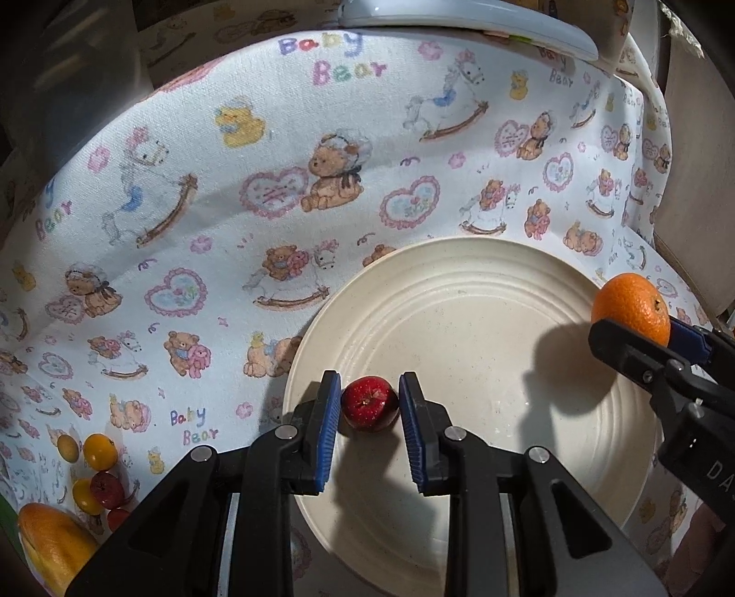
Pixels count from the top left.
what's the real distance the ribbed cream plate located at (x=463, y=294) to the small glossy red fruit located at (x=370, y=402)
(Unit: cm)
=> Roughly 8.5cm.
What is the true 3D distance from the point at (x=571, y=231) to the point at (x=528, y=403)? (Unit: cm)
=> My estimate is 16.5cm.
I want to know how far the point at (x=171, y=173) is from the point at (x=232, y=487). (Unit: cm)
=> Estimated: 10.7cm.
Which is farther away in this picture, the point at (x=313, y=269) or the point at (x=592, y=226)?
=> It would be the point at (x=592, y=226).
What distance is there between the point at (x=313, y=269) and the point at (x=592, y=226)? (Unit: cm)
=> The distance is about 24.0cm.
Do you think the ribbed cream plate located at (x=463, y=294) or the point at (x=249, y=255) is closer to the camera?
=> Pretty sure it's the point at (x=249, y=255).
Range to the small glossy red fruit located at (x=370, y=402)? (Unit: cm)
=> Roughly 11.6cm from the viewpoint.
